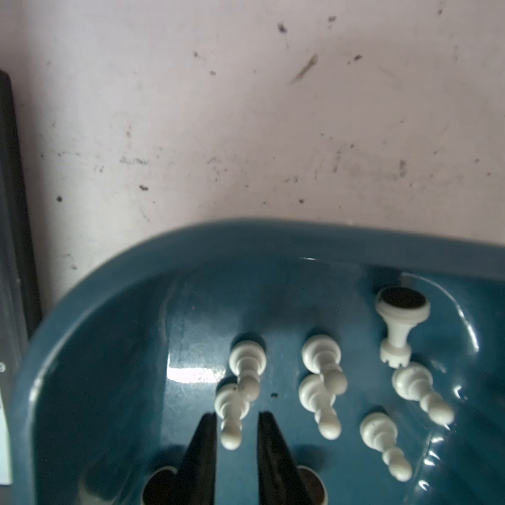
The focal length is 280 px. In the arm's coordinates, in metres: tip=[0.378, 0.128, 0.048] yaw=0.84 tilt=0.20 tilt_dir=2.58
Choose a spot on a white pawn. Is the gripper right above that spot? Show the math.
White pawn: pixel (230, 415)
Where the gripper would land: (234, 388)
Error right in the picture: about -0.001 m
Error up in the picture: about -0.011 m
Picture right, in the arm's axes = (cos(yaw), sin(yaw)) = (cos(0.84), sin(0.84)) = (0.667, 0.745)
Picture up, in the arm's axes = (-sin(yaw), cos(yaw)) = (-0.745, 0.667)
Move = error right * picture right + error up * picture up = -0.001 * (0.667, 0.745) + (-0.011) * (-0.745, 0.667) = (0.008, -0.008) m
New position = tip + move = (0.378, 0.128) + (0.008, -0.008) = (0.386, 0.120) m
Distance to move = sqrt(0.008^2 + (-0.008)^2) = 0.011 m
Lined up (within 0.02 m)? 0.011 < 0.02, so yes
